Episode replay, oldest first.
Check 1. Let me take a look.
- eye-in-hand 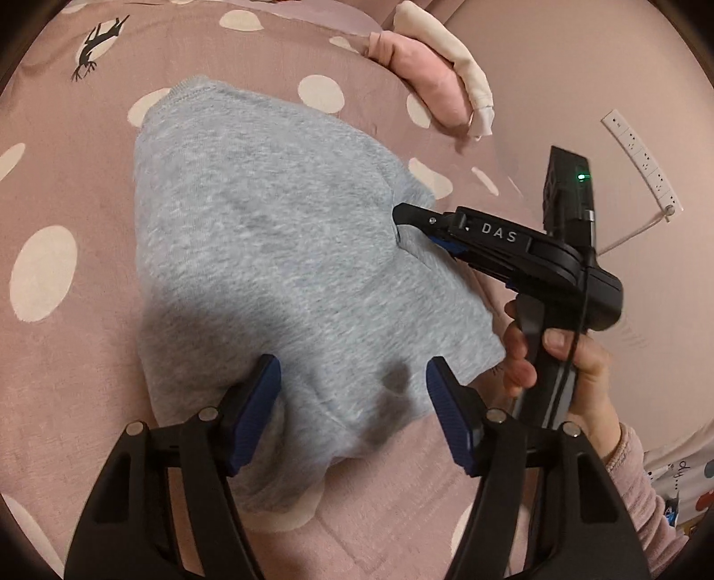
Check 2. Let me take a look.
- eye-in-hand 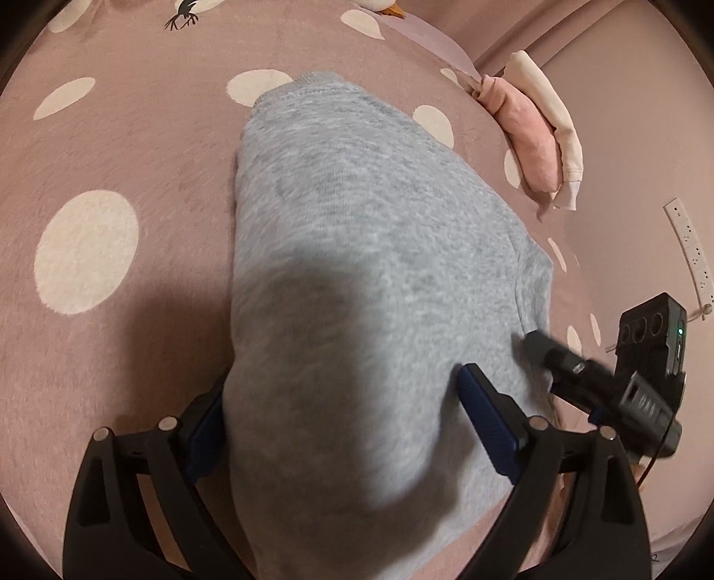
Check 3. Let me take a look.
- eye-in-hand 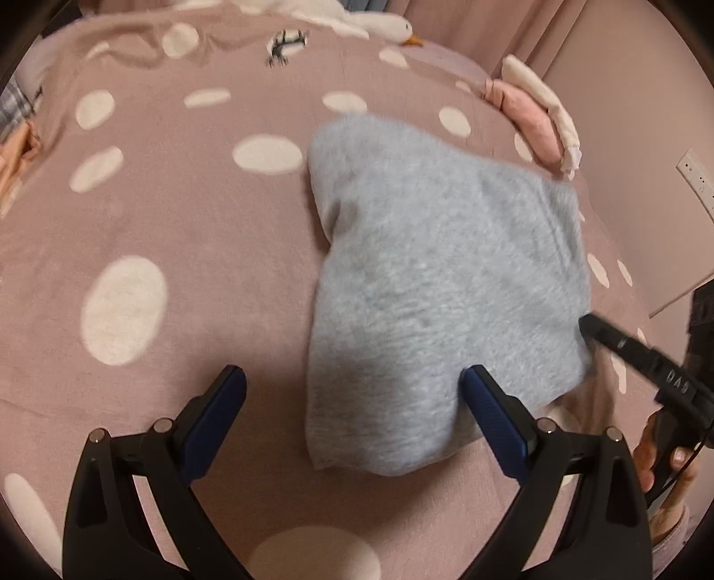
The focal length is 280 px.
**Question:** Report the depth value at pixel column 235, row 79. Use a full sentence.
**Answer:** The distance between the lens and pixel column 235, row 79 is 293 millimetres.

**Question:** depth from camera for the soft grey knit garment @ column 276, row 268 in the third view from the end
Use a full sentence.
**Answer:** The camera is separated from the soft grey knit garment @ column 276, row 268 in the third view from the end by 122 millimetres.

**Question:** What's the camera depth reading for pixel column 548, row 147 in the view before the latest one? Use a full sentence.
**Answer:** The distance from the camera to pixel column 548, row 147 in the view before the latest one is 319 millimetres.

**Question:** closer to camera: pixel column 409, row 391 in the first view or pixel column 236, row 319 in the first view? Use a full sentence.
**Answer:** Checking pixel column 409, row 391 in the first view against pixel column 236, row 319 in the first view, the one with less depth is pixel column 236, row 319 in the first view.

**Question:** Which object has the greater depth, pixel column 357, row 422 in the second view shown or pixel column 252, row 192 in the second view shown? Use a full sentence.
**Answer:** As for pixel column 357, row 422 in the second view shown and pixel column 252, row 192 in the second view shown, the farther away is pixel column 252, row 192 in the second view shown.

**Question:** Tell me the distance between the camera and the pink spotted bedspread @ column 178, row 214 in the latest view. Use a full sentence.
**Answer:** Measured from the camera, the pink spotted bedspread @ column 178, row 214 in the latest view is 156 millimetres away.

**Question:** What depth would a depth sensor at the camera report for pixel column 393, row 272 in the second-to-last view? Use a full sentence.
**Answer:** By my estimate, pixel column 393, row 272 in the second-to-last view is 84 millimetres from the camera.

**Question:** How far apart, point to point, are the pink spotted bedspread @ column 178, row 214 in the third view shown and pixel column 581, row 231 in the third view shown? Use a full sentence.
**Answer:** The estimated distance from pixel column 581, row 231 in the third view shown to the pink spotted bedspread @ column 178, row 214 in the third view shown is 600 millimetres.

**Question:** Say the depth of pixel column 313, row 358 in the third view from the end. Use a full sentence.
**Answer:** The image puts pixel column 313, row 358 in the third view from the end at a depth of 123 millimetres.

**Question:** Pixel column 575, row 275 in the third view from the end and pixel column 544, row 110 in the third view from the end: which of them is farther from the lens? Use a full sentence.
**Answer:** Ranking pixel column 575, row 275 in the third view from the end and pixel column 544, row 110 in the third view from the end by depth, the farther comes out as pixel column 544, row 110 in the third view from the end.

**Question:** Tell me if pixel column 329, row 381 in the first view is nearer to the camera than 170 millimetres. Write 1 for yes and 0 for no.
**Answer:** 1

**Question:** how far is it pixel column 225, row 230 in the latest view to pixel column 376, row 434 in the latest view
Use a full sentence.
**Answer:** In the real scene, pixel column 225, row 230 in the latest view and pixel column 376, row 434 in the latest view are separated by 149 millimetres, point to point.

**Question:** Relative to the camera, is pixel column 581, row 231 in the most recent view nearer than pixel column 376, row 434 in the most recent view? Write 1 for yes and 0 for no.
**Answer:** 0

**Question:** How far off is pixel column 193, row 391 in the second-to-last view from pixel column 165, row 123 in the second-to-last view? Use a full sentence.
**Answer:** The actual distance between pixel column 165, row 123 in the second-to-last view and pixel column 193, row 391 in the second-to-last view is close to 172 millimetres.

